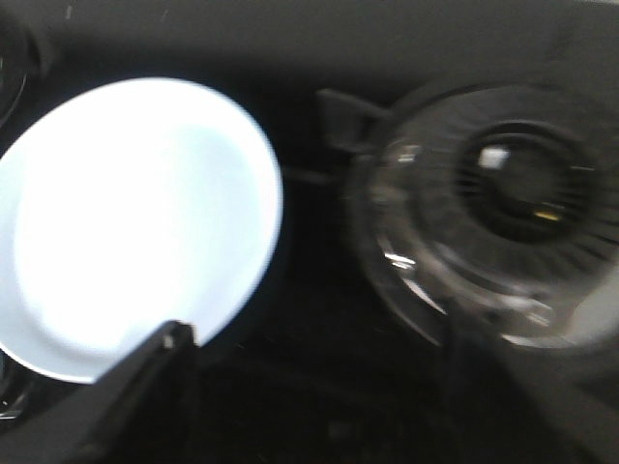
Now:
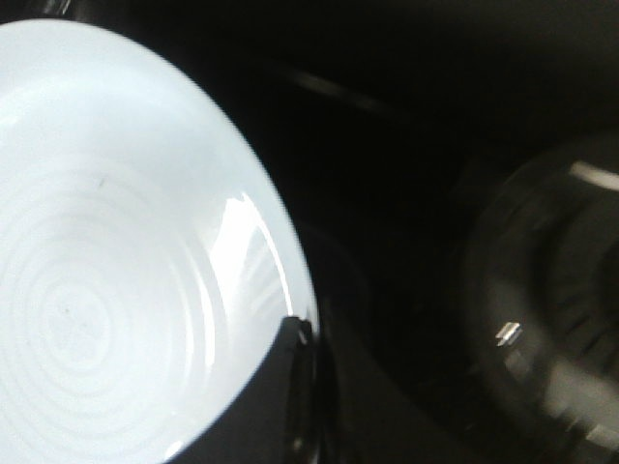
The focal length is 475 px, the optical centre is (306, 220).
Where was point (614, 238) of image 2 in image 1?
[463, 142]
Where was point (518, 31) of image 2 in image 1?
[363, 31]
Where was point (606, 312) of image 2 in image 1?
[472, 199]
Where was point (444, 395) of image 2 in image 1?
[360, 320]
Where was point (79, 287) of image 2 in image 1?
out of view
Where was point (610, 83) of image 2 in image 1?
[441, 53]
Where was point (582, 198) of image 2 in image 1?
[433, 124]
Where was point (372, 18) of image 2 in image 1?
[246, 40]
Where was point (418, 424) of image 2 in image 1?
on the gripper
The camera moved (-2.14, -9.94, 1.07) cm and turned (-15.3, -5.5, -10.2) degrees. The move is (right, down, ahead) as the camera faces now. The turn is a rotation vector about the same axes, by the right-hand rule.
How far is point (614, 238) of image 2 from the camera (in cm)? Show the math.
Match in image 1: (463, 142)
Lens distortion: small
Corrected for the turn = (463, 142) rotated by (15.3, 5.5, 10.2) degrees = (555, 35)
Shift in y = 35 − 238 = -203 px
Pixels from centre = 35 − 220 = -185 px
Depth = (focal length × move down − pixels from centre × move ahead) / shift = (475 × (-9.94) − (-185) × 1.07) / (-203) = (-4721.5 − (-197.95)) / (-203) = -4523.55 / (-203) = 22.3 cm
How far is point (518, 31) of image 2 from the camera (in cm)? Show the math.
Match in image 1: (363, 31)
Lens distortion: small
Corrected for the turn = (363, 31) rotated by (15.3, 5.5, 10.2) degrees = (475, -123)
Shift in y = -123 − 31 = -154 px
Pixels from centre = -123 − 220 = -343 px
Depth = (focal length × move down − pixels from centre × move ahead) / shift = (475 × (-9.94) − (-343) × 1.07) / (-154) = (-4721.5 − (-367.01)) / (-154) = -4354.49 / (-154) = 28.3 cm
